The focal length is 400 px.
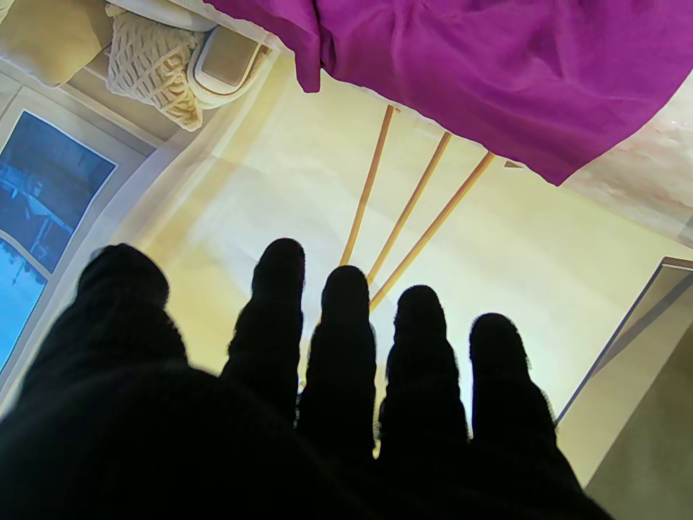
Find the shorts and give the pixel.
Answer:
(505, 66)

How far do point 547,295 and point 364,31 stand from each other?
39.2cm

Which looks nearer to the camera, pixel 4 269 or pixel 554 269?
pixel 554 269

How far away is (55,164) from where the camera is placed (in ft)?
2.17

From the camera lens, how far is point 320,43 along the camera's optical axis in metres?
0.36

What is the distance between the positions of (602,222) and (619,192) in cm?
9.2

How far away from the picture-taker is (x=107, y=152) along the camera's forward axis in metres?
0.65

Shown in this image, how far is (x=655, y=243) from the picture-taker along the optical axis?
1.570 ft

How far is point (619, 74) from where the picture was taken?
200mm

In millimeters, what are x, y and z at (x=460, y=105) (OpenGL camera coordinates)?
(93, 126, -327)

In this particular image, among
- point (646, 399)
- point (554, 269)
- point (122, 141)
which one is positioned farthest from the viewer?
point (122, 141)

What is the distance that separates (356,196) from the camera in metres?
0.62

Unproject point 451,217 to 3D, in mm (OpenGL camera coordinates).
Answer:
(146, 60, -563)

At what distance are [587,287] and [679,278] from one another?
0.09m

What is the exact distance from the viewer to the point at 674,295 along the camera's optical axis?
46.9 centimetres

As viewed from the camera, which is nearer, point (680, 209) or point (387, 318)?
point (680, 209)

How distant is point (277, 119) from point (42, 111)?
1.427 feet

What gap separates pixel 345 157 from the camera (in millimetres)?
620
